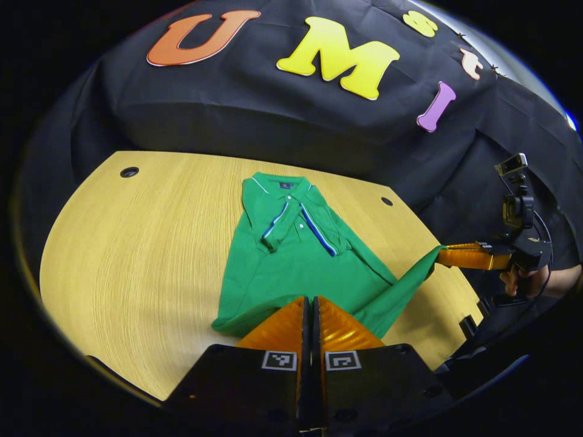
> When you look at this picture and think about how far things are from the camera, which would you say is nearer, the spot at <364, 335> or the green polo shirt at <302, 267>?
spot at <364, 335>
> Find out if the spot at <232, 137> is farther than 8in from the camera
Yes.
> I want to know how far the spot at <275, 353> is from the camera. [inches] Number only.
2.5
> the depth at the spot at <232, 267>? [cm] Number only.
25.8
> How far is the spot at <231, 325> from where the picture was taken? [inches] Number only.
6.6
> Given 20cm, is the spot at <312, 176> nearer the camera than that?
No.
